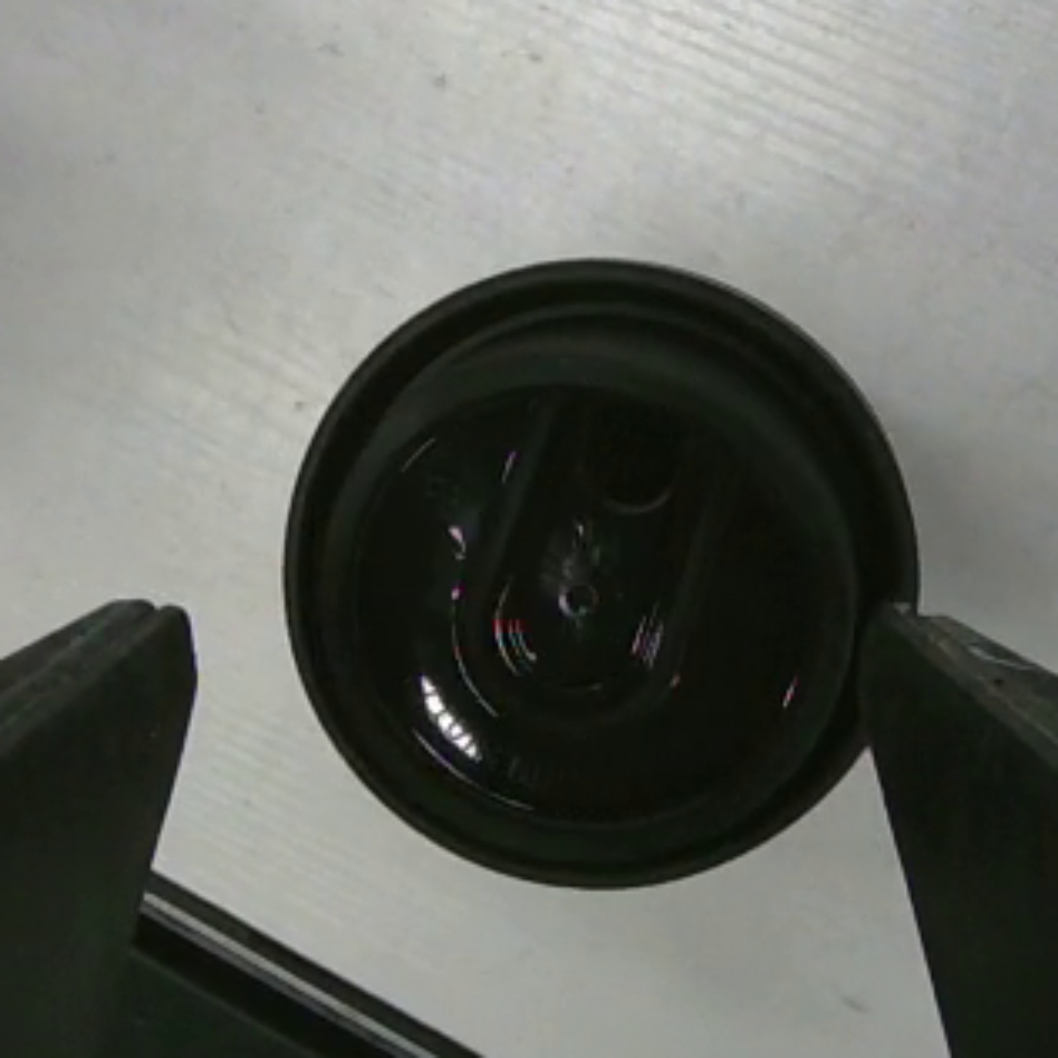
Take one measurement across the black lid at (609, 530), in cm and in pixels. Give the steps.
Physical size ≈ 8.6 cm
Edges: (484, 863), (703, 283)
Size in pixels = √((703 - 484)² + (863 - 283)²) = 620 px
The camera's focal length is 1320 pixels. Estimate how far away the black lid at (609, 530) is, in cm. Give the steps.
Distance = focal length · physical size / size in pixels = 1320 · 8.6 / 620 = 18.3 cm
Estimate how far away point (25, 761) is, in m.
0.096
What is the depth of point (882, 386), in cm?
26.6
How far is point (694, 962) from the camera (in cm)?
29.2
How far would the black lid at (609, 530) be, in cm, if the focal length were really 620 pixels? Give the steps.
Distance = focal length · physical size / size in pixels = 620 · 8.6 / 620 = 8.6 cm
